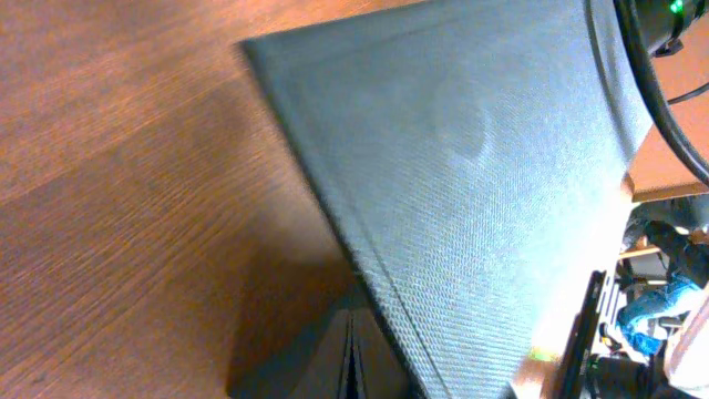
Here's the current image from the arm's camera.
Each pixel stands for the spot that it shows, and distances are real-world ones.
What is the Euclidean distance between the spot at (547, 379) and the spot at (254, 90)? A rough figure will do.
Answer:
527mm.
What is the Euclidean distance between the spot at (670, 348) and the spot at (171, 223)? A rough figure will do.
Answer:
559mm.
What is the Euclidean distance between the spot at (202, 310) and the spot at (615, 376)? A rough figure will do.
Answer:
551mm.
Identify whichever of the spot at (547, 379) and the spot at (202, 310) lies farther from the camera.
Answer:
The spot at (547, 379).
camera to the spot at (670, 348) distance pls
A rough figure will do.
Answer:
423mm.
